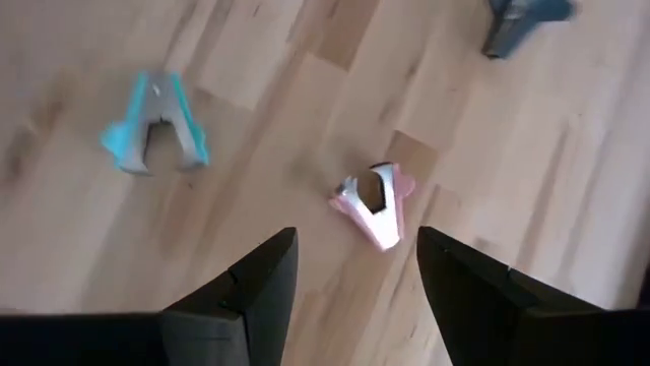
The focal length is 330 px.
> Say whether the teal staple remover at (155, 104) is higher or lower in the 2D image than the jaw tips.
higher
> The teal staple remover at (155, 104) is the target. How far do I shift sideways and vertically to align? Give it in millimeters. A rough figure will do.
left 108 mm and up 33 mm
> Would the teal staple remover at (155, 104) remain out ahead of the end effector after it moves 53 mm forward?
yes
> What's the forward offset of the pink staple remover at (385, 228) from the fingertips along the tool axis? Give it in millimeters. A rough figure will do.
95 mm
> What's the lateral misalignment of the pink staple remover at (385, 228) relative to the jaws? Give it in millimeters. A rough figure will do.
right 25 mm
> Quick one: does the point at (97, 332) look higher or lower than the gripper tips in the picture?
lower
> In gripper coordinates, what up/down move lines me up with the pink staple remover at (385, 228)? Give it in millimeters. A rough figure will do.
down 47 mm
